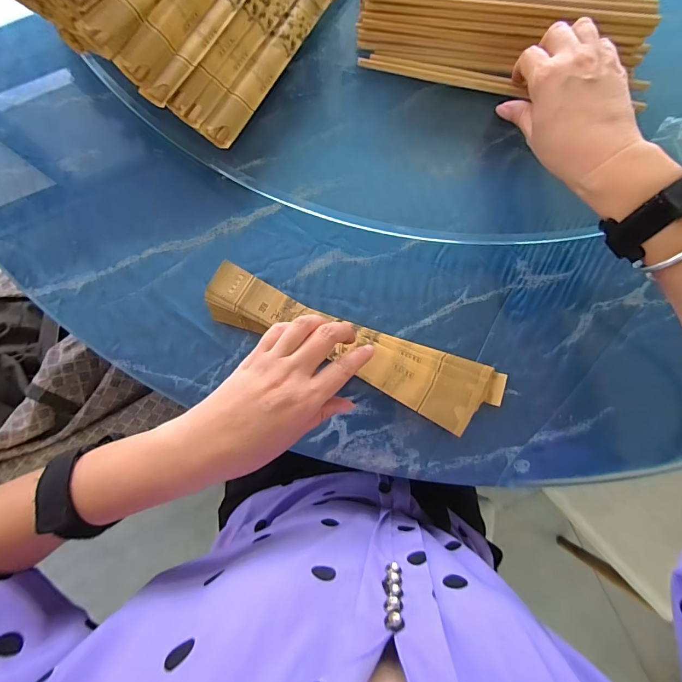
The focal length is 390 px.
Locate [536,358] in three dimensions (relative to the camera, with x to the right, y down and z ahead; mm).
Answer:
(187, 17, 362)

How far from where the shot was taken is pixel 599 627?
0.906 meters

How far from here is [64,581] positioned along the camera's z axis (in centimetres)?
95.0

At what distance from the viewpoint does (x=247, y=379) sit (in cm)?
28.2

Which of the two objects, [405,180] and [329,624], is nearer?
[329,624]

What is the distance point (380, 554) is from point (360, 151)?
372 mm

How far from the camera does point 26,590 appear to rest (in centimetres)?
27.4

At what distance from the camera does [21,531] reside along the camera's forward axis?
274 millimetres

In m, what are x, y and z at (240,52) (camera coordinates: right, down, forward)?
(-0.089, -0.257, 0.355)

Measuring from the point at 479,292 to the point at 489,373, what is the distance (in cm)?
8.1

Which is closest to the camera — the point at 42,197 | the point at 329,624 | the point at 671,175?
the point at 329,624

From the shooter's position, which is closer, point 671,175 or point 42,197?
point 671,175

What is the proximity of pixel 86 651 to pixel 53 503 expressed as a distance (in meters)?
0.090

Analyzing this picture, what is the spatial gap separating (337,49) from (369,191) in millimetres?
134

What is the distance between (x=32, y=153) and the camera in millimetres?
405

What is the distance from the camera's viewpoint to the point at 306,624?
0.729ft

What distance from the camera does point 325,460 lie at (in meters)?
0.356

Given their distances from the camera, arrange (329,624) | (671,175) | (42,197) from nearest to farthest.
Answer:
1. (329,624)
2. (671,175)
3. (42,197)

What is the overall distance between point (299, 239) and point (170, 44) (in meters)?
0.189

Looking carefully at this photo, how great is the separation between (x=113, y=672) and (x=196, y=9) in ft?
1.590

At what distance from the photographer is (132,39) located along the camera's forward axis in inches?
12.84

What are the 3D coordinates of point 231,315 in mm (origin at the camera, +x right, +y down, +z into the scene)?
(-100, -23, 363)

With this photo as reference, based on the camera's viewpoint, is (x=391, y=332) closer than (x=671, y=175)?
No
